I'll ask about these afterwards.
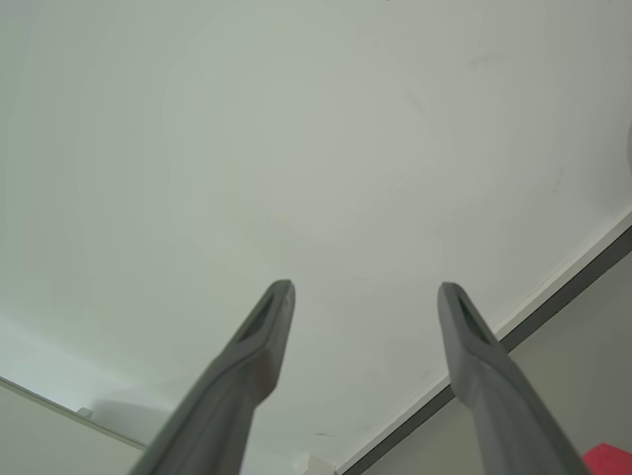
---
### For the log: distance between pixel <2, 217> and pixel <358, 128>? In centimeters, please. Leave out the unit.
73

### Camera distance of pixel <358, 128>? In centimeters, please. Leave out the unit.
60

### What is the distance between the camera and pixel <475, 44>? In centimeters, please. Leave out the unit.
51

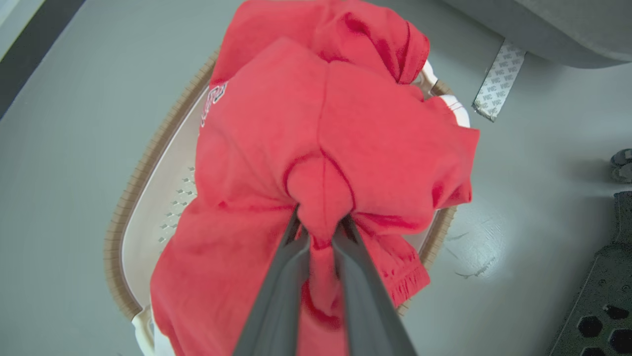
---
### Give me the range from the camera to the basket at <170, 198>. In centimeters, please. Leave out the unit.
22

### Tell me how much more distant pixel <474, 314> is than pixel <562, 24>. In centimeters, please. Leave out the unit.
10

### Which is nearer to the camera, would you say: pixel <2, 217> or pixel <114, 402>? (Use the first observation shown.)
pixel <2, 217>

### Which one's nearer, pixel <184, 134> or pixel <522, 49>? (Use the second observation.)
pixel <184, 134>

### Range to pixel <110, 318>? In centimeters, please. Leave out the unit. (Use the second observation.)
34

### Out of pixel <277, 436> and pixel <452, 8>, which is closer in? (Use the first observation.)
pixel <452, 8>

